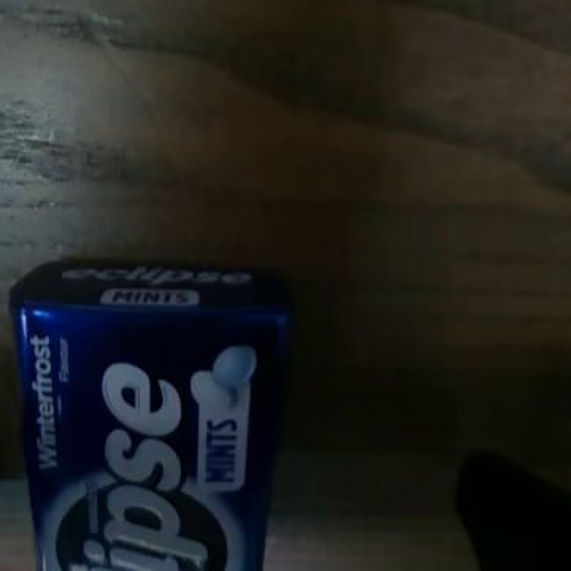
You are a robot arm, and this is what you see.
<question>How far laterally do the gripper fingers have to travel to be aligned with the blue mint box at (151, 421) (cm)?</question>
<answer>left: 1.0</answer>
